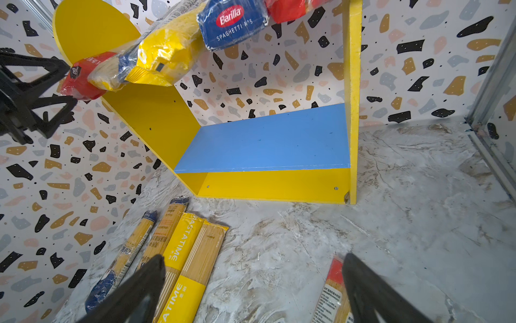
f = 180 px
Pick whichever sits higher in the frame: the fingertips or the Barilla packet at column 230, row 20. The Barilla packet at column 230, row 20
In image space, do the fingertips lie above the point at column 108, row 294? Yes
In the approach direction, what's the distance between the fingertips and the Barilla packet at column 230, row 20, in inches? 5.9 inches
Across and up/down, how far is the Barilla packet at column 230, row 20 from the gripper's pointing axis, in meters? Left by 0.020 meters; up by 0.121 meters
